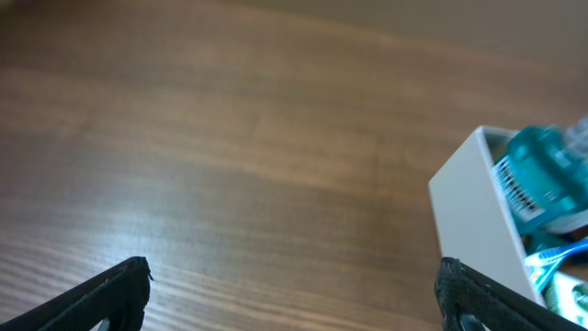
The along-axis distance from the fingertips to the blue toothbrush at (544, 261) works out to 5.6 inches.
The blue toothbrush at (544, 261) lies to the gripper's right.
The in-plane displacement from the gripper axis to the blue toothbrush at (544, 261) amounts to 9.4 inches right and 5.3 inches down.
